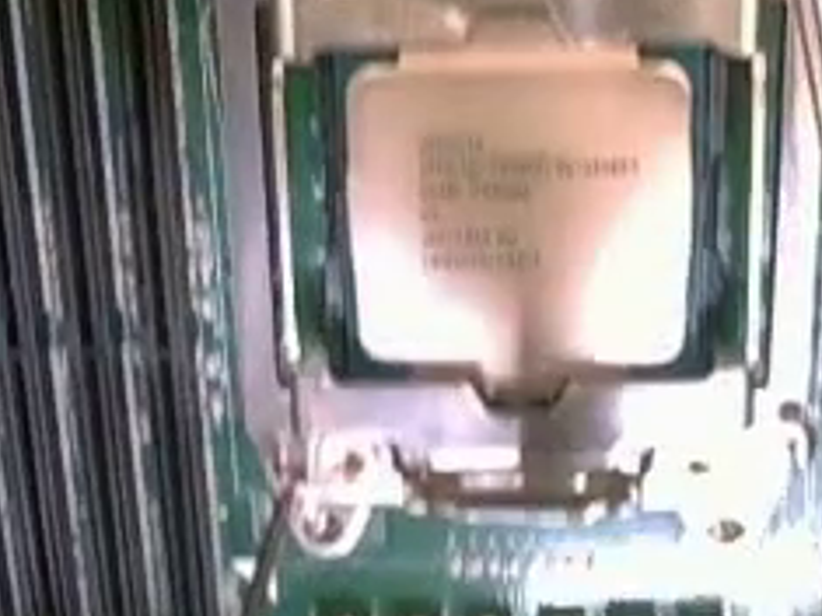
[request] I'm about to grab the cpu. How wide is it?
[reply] The cpu: about 43 mm.
